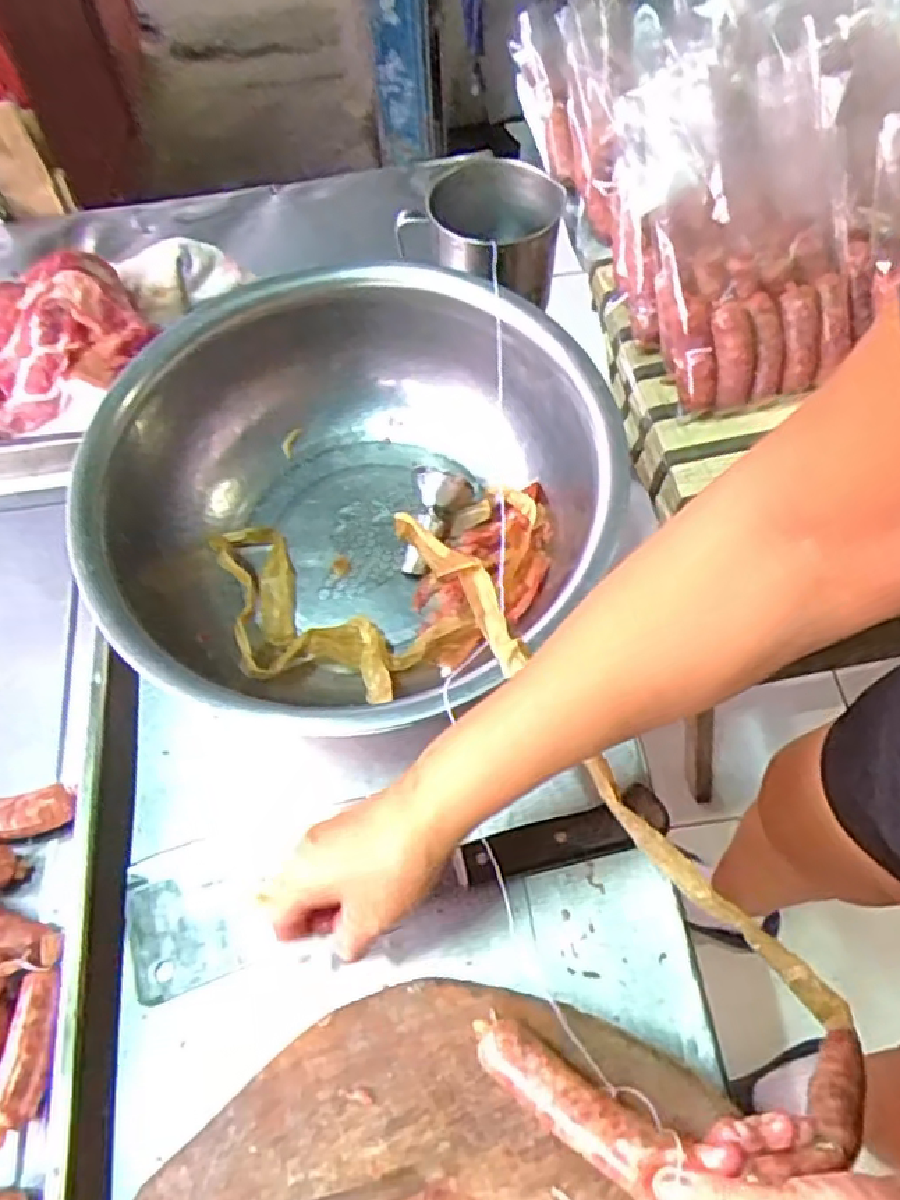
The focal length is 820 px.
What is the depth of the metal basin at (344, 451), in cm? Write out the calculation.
Edges: (69, 500), (629, 500)
Real size ≈ 42.8 cm
Size in pixels = 629 − 69 = 560 px
Depth = focal length × real size ÷ size in pixels = 820 × 42.8 ÷ 560 = 62.7 cm
